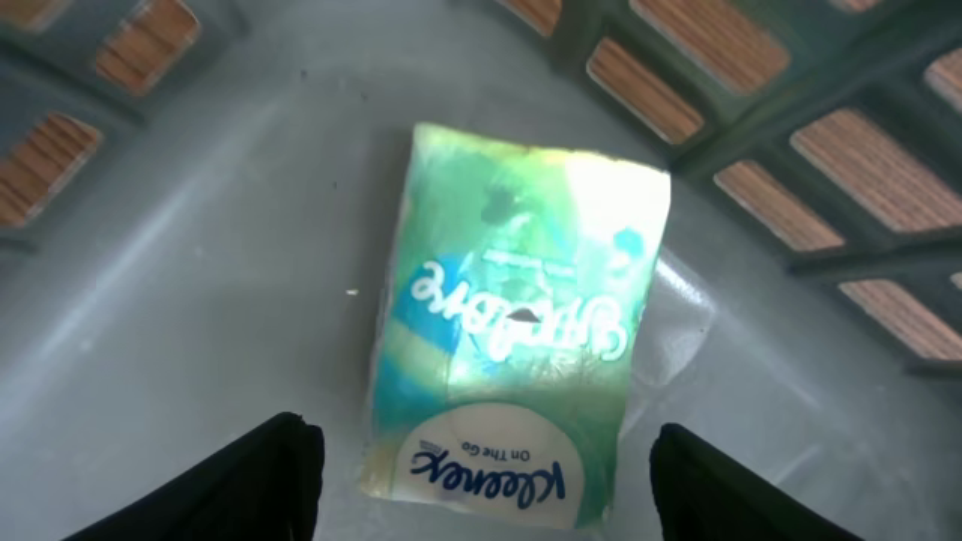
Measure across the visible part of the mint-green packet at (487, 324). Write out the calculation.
True size ~ 4.9 cm
Edges: (384, 306), (629, 351)
Size in pixels = sqrt((629 - 384)**2 + (351 - 306)**2) = 249 px
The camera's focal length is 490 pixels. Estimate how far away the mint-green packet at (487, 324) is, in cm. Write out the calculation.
Depth = focal length * true size / size in pixels = 490 * 4.9 / 249 = 9.6 cm
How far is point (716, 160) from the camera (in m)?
0.10
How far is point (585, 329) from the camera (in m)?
0.10
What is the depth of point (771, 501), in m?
0.06
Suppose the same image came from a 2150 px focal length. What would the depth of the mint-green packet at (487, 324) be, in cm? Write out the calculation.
Depth = focal length * true size / size in pixels = 2150 * 4.9 / 249 = 42.3 cm
